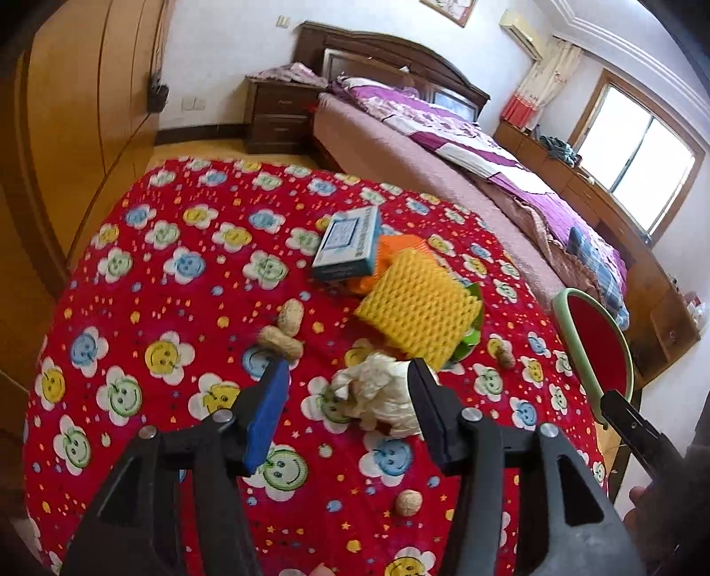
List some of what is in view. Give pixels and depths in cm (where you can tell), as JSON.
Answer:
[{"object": "blue-and-white carton", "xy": [349, 244], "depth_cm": 23.1}, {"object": "lone peanut", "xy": [408, 503], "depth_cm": 12.6}, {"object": "crumpled white tissue", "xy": [382, 395], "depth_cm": 15.2}, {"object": "flowered red tablecloth", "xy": [178, 266], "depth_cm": 20.0}, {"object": "yellow foam net", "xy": [417, 310]}]

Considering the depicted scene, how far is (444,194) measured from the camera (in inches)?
33.04

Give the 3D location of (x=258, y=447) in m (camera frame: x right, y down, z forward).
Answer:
(-0.029, 0.047, 0.071)

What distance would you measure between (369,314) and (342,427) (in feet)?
0.270

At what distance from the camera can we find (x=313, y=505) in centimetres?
12.2

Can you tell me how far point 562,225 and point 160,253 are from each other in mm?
1364

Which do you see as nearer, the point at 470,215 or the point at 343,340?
the point at 343,340

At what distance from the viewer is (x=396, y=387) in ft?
0.485

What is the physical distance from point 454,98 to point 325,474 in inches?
115.25

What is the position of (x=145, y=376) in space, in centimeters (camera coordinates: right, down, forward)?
(-13.7, 5.6, 13.7)

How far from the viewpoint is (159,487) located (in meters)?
0.042

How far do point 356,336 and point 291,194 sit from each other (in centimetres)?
20.2

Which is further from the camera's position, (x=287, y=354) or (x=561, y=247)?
(x=561, y=247)

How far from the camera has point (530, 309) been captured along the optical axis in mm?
307

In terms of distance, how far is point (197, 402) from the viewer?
141 millimetres

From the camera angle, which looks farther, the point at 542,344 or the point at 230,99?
the point at 230,99

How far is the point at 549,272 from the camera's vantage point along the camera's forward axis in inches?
25.42

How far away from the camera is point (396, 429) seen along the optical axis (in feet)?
0.507
